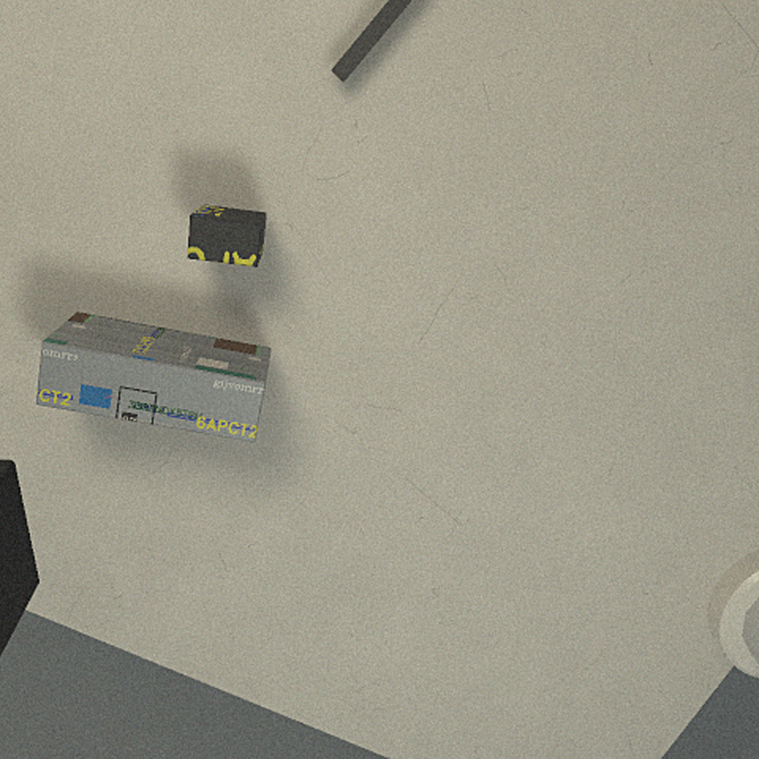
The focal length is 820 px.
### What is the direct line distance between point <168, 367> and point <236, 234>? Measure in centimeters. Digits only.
7.2

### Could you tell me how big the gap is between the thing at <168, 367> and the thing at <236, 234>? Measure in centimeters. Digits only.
5.0

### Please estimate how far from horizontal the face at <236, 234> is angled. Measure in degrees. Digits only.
0

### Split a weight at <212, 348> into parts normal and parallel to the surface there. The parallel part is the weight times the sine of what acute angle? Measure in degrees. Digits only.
90

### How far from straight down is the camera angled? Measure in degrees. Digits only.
18

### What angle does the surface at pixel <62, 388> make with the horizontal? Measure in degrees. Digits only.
0

